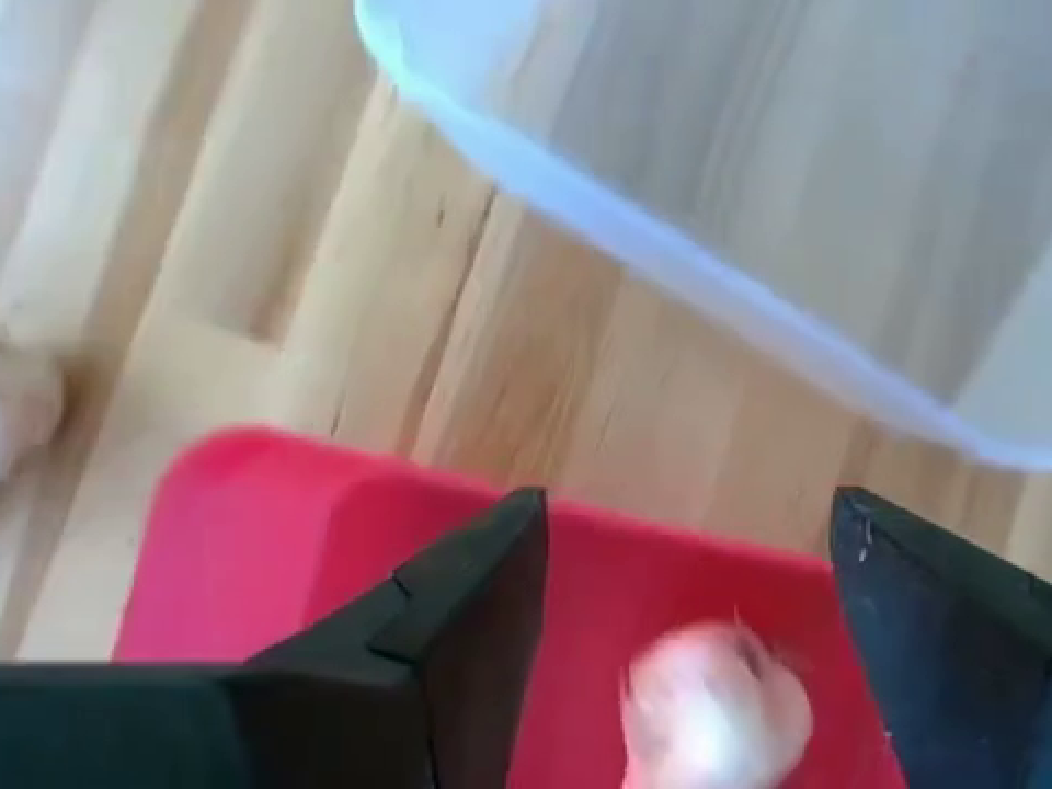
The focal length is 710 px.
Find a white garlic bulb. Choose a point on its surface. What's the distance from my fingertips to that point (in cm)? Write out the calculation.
Where the fingertips would meet: at (699, 525), depth ≈ 11.0 cm
White garlic bulb: at (717, 706), depth ≈ 16.5 cm
Ahead = object depth - fingertip depth = 16.5 - 11.0 = 5.5 cm
Right of the fingertips ≈ 0.9 cm
Down from the fingertips ≈ 5.2 cm
Distance = √(ahead² + right² + down²) = √(5.5² + 0.9² + 5.2²) = 7.6 cm
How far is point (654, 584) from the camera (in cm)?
20.5
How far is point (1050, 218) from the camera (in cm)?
21.5
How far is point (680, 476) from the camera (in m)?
0.208
